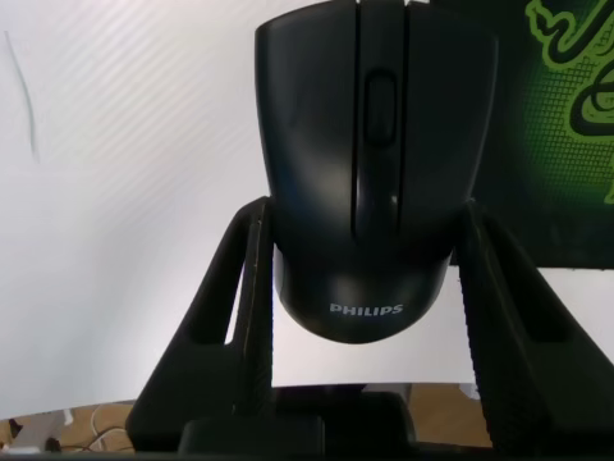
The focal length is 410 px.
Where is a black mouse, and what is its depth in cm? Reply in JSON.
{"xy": [376, 69], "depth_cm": 9.3}
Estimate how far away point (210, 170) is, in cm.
24.6
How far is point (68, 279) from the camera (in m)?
0.263
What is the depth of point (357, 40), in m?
0.092
